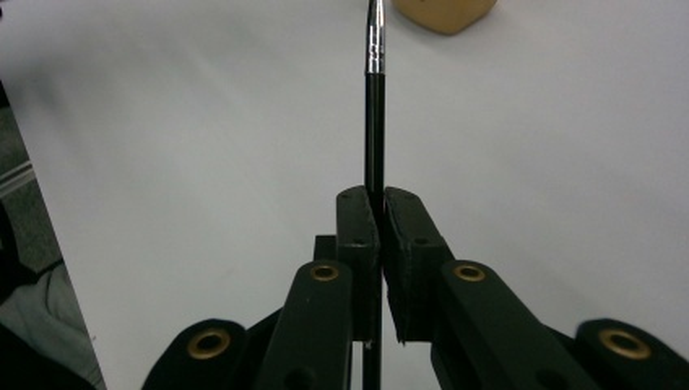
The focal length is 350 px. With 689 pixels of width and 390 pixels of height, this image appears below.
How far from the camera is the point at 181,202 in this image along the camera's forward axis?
21.2 centimetres

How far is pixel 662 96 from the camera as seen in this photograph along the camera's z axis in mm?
215

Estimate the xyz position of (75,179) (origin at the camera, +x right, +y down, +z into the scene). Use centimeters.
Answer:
(-17.7, -1.0, 23.1)

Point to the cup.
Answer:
(446, 15)

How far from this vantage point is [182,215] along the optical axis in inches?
8.16

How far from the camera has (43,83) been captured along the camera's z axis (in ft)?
0.949

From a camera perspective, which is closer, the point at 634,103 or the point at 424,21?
the point at 634,103

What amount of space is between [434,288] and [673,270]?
160mm

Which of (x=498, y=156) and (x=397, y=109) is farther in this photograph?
(x=397, y=109)

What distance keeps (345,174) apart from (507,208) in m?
0.091

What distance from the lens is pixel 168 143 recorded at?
239 millimetres

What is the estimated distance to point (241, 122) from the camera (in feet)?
0.793

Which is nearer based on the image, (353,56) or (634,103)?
(634,103)

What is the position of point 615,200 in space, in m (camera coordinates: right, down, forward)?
(0.142, 0.003, 0.183)

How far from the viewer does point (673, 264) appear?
0.163 metres

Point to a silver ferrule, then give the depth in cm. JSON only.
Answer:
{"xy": [374, 46], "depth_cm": 8.4}

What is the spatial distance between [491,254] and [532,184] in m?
0.050

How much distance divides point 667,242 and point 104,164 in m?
0.325

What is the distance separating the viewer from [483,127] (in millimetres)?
217
